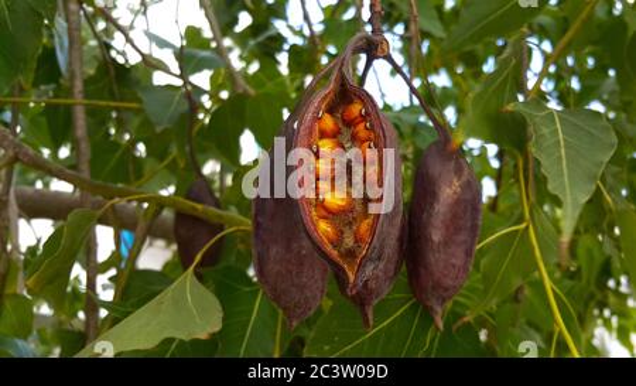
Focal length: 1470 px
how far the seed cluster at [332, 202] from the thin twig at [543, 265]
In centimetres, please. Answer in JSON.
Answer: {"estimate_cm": 10.2}
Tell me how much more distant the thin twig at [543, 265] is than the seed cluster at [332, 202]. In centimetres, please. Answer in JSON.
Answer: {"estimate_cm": 7.2}
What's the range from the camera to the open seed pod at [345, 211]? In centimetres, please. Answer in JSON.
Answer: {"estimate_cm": 40.8}
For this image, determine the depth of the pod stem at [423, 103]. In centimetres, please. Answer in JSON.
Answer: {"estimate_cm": 41.3}
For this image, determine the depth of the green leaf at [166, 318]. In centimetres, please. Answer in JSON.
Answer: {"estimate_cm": 44.6}
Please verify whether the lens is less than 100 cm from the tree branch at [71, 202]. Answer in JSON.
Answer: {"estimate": true}
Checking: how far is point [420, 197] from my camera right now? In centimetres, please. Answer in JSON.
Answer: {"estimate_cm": 41.8}
